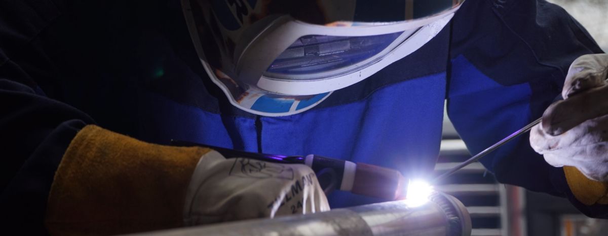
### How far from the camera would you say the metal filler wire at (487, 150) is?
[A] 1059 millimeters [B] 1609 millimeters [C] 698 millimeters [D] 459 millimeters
[C]

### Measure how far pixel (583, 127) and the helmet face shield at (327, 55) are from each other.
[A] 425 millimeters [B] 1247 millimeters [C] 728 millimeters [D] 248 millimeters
[D]

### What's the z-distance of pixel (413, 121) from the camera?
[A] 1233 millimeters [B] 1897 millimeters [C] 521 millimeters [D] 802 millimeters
[D]

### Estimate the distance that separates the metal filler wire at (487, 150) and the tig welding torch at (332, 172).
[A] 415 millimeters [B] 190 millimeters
[B]

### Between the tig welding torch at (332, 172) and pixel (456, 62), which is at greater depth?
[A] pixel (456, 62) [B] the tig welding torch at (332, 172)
[A]

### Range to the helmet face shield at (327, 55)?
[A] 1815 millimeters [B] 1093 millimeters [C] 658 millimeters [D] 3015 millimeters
[C]

